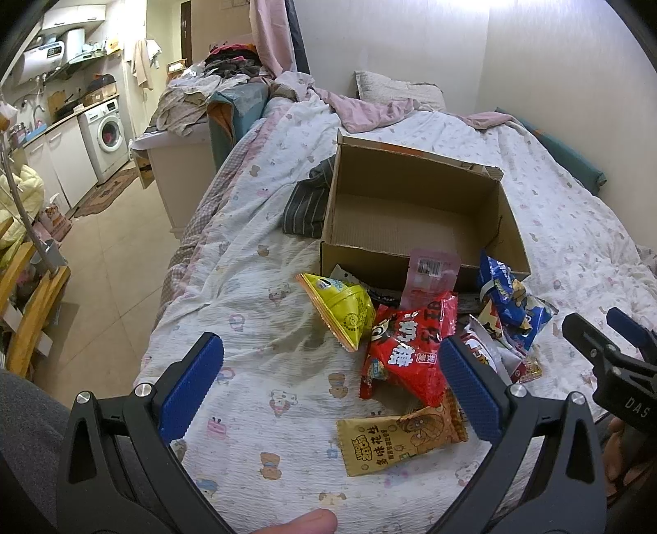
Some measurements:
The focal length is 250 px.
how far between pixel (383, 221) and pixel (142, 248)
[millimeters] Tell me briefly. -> The Euclidean distance from pixel (383, 221) to pixel (142, 248) measures 1279 mm.
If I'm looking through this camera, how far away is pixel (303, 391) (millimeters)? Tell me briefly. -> Looking through the camera, pixel (303, 391) is about 232 mm away.
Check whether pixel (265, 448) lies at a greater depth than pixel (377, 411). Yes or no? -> no
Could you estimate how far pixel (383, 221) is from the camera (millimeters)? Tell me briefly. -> Relative to the camera, pixel (383, 221) sits at a depth of 411 mm.
